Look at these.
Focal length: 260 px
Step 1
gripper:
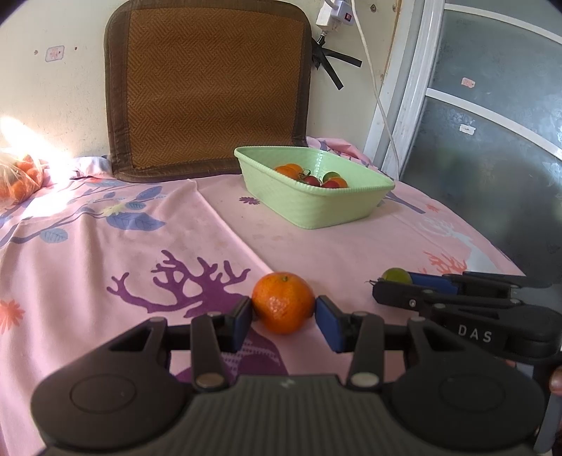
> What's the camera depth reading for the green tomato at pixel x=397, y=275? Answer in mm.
195
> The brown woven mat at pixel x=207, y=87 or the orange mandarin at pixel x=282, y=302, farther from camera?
brown woven mat
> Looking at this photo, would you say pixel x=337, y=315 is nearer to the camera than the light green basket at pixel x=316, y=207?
Yes
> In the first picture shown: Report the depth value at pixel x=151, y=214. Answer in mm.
249
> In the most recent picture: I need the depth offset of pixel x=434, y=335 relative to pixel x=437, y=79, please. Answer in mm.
-403
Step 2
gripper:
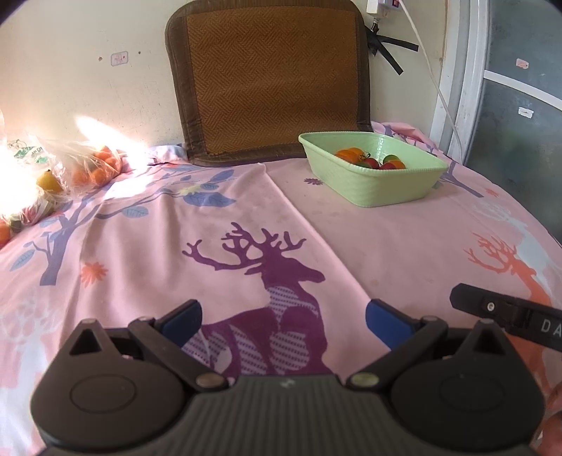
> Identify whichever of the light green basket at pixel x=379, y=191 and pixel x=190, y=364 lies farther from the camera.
light green basket at pixel x=379, y=191
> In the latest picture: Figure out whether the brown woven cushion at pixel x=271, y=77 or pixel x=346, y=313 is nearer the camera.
pixel x=346, y=313
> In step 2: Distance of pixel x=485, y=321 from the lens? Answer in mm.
76
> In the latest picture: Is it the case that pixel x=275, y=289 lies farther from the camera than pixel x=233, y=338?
Yes
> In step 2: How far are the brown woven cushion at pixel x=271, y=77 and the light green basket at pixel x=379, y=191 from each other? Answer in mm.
312
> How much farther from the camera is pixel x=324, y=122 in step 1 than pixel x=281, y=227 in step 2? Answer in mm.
320
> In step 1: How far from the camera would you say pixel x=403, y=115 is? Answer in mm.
602
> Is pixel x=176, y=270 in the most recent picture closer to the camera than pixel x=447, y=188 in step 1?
Yes
